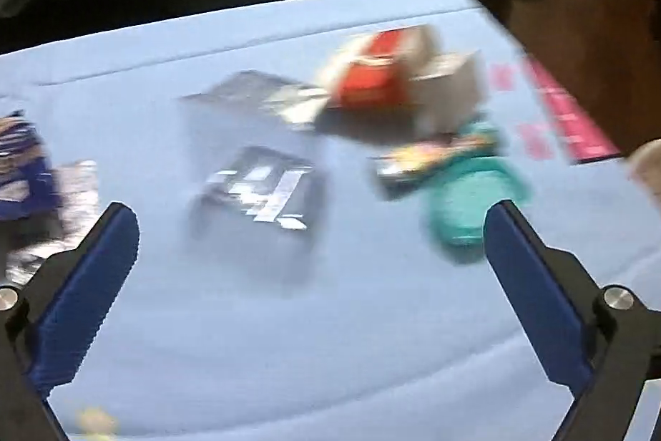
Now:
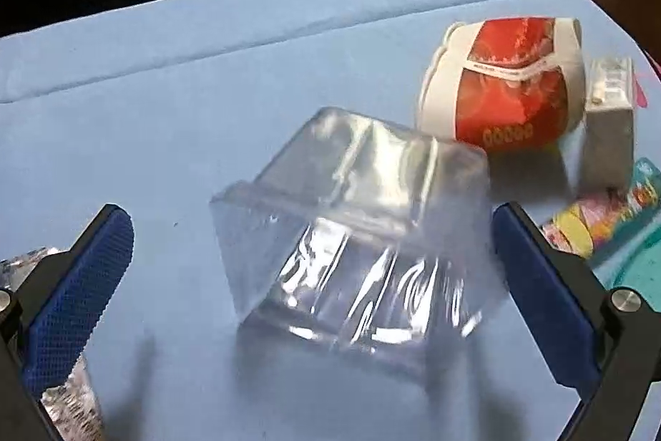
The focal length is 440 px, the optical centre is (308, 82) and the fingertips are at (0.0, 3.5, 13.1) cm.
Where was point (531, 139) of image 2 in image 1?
[383, 100]
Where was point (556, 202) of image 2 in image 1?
[409, 145]
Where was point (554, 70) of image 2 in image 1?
[403, 57]
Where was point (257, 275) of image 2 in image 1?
[208, 169]
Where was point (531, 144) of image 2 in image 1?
[385, 104]
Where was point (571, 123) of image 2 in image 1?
[413, 90]
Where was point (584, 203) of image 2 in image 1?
[426, 143]
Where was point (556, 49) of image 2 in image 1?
[402, 45]
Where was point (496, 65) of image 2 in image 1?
[372, 58]
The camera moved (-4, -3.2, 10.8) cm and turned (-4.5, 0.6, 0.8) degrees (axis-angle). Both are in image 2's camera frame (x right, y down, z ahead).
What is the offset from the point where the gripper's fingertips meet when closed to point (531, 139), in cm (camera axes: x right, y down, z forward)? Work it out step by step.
In image 1: (383, 100)
Lens distortion: too large to triangulate
Depth by eye ≈ 14.6 cm
Right of the camera ≈ 8.2 cm
Down from the camera ≈ 2.1 cm
From the fingertips = (right, down, depth) - fingertips = (8.2, 2.1, 14.6) - (0.0, 3.5, 13.1) = (8.2, -1.4, 1.5) cm
Between the fingers? no
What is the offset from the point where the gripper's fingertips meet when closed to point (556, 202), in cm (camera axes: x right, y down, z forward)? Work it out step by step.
In image 1: (409, 145)
Lens distortion: too large to triangulate
Depth by eye ≈ 15.1 cm
Right of the camera ≈ 9.9 cm
Down from the camera ≈ 4.8 cm
From the fingertips = (right, down, depth) - fingertips = (9.9, 4.8, 15.1) - (0.0, 3.5, 13.1) = (9.9, 1.3, 2.0) cm
Between the fingers? no
